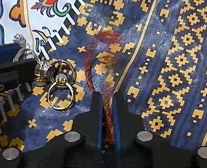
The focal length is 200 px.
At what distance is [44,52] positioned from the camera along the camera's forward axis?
152mm

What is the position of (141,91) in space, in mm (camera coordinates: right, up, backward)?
(26, -5, -134)

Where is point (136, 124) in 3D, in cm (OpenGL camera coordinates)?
(1.6, -2.0, -9.3)

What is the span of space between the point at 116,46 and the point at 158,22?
40 millimetres

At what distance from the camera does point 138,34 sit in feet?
0.50

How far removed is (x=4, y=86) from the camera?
0.12 metres

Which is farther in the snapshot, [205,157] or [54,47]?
[54,47]

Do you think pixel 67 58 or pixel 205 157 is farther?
pixel 67 58

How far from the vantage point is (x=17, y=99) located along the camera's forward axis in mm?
138

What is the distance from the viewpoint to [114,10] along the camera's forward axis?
0.509 ft

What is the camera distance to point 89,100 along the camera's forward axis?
13.3 centimetres

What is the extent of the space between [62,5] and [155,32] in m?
0.09

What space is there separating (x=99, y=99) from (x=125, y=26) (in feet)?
0.23

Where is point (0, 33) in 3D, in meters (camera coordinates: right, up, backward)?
(-0.100, 0.045, -0.166)

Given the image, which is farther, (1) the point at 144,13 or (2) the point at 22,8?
(2) the point at 22,8

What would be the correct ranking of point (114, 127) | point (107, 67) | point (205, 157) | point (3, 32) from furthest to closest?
point (3, 32), point (107, 67), point (114, 127), point (205, 157)

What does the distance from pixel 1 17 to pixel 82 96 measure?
12.3cm

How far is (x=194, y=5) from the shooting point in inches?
5.46

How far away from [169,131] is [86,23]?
0.357 ft

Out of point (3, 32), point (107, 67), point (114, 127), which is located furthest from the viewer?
point (3, 32)

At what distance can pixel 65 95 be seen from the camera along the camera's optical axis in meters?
0.14

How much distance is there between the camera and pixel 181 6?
0.14 m

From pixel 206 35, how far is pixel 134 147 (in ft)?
0.36
